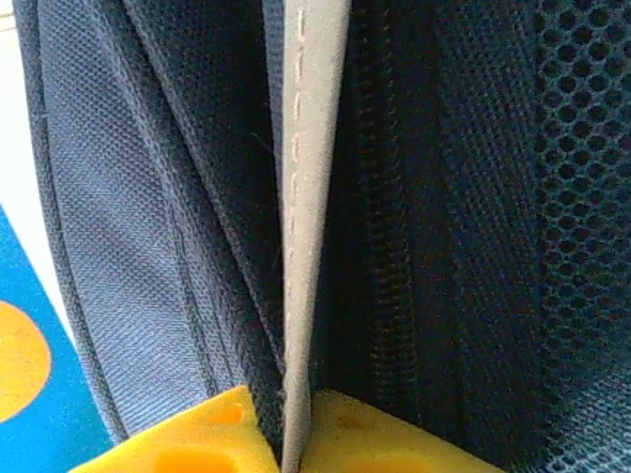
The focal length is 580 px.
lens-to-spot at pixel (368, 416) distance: 8.2 cm
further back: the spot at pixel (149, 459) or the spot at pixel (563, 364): The spot at pixel (563, 364)
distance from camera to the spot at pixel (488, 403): 9.9 cm
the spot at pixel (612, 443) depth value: 9.4 cm
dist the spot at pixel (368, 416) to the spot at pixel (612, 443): 4.2 cm
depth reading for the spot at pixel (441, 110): 8.5 cm
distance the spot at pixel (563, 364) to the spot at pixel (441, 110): 4.4 cm
